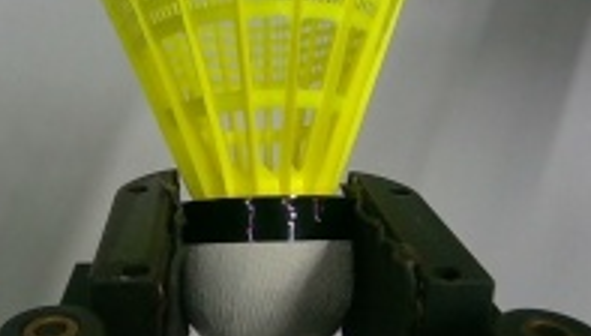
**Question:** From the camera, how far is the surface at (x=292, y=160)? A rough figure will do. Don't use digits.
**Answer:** Three inches

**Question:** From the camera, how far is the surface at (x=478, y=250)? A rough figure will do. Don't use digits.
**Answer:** Nine inches

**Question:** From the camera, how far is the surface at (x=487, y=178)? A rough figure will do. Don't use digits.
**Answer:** Ten inches

